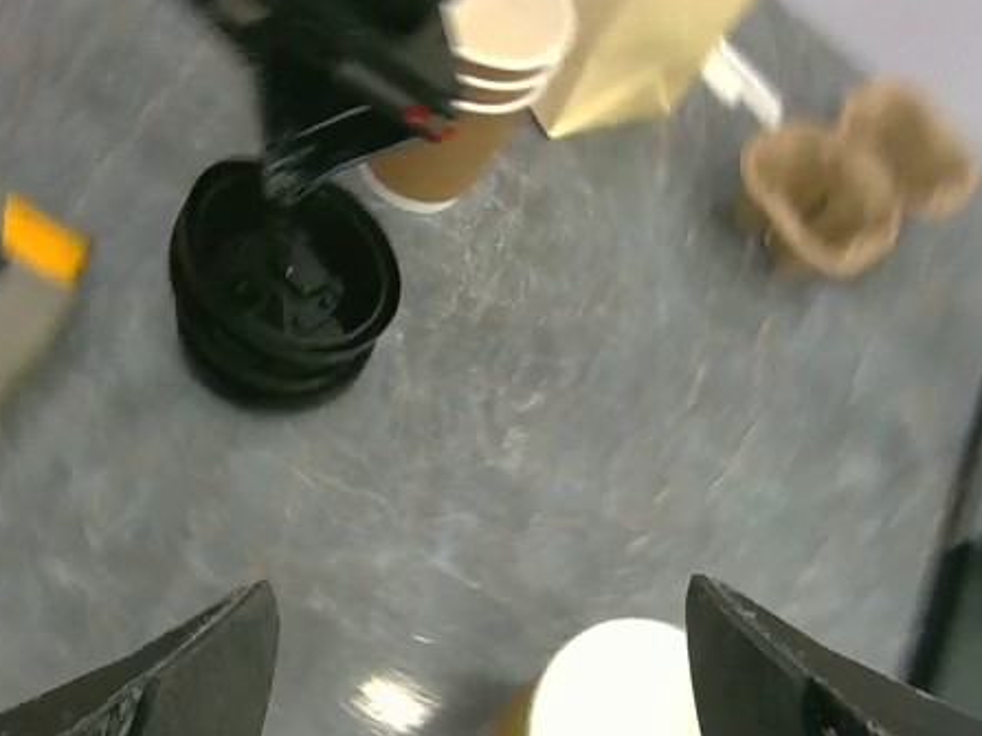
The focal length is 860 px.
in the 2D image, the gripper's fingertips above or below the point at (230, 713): Above.
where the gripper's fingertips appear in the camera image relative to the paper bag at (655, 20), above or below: Below.
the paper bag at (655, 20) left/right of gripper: Right.
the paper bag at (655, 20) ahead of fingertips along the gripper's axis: 42 cm.
